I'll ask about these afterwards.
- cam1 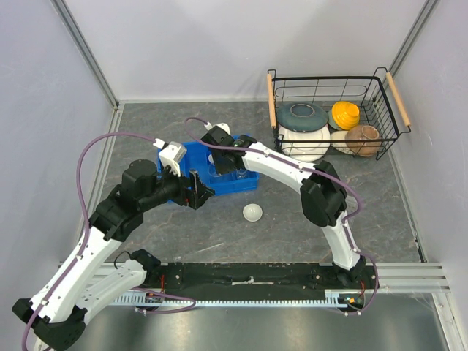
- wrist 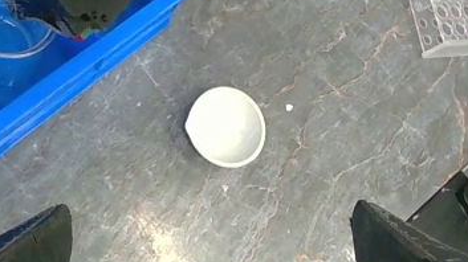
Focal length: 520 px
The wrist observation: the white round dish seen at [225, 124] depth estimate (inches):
17
